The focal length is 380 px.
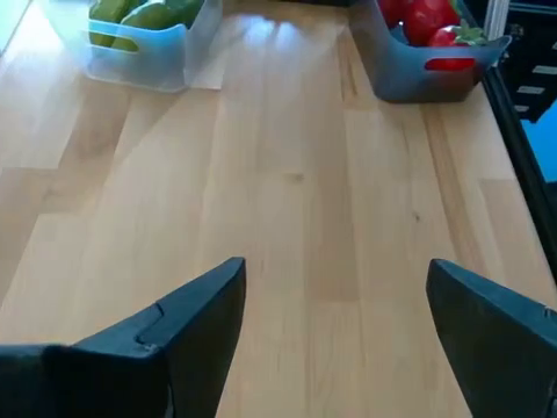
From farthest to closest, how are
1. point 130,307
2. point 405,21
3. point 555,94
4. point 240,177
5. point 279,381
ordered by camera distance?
point 555,94, point 405,21, point 240,177, point 130,307, point 279,381

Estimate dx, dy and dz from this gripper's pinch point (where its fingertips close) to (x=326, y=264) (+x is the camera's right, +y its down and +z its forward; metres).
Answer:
(0.026, 0.028, 0.222)

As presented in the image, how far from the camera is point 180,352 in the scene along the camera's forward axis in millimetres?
69

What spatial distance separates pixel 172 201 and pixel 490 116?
0.379m

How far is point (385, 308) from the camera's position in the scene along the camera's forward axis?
1.024 ft

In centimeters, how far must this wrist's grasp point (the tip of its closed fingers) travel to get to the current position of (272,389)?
20.5

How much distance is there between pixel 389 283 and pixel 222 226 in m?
0.157

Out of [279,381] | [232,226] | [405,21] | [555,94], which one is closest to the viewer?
[279,381]

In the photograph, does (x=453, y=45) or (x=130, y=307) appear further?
(x=453, y=45)

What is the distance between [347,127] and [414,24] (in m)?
0.157

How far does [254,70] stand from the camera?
1.495ft

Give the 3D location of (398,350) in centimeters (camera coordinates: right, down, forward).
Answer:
(9.7, 11.4, 29.5)

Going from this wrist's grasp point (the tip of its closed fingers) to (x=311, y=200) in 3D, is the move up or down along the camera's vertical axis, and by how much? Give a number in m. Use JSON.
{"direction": "up", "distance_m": 0.029}

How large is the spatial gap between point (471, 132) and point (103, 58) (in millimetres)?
413

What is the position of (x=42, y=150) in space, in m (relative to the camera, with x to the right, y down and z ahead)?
(-0.229, -0.057, 0.378)

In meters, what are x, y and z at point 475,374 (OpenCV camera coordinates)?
(0.045, 0.038, 0.082)

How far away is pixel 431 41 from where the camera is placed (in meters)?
0.424

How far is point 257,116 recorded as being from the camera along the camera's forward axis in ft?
1.366

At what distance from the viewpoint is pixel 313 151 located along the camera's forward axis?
39.5 cm

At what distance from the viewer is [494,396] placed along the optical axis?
0.074 meters

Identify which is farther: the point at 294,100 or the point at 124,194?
the point at 294,100

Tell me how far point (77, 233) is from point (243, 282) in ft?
0.929

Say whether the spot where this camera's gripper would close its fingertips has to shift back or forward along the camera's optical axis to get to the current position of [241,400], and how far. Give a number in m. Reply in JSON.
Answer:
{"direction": "forward", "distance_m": 0.165}

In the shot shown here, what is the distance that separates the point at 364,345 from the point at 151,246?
19.8cm

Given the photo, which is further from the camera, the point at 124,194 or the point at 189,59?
the point at 189,59

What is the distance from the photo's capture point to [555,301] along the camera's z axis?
0.322 metres

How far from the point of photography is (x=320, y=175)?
0.379 metres
